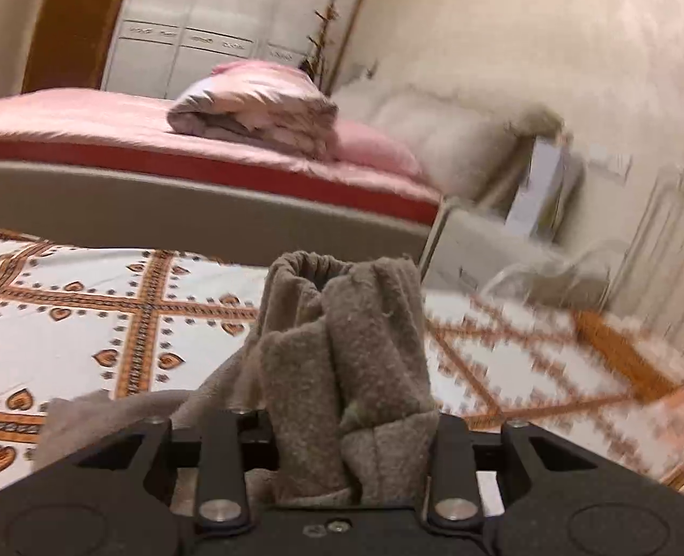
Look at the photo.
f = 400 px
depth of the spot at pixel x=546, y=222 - 1.27 meters
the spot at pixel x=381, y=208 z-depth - 1.29 meters
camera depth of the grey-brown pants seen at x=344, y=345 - 0.10 meters
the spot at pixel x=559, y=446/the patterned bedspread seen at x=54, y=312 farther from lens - the patterned bedspread seen at x=54, y=312
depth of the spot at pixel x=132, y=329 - 0.37 meters
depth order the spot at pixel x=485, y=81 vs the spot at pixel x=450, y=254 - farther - the spot at pixel x=485, y=81
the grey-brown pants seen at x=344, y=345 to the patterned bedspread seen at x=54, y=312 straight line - 0.39 meters
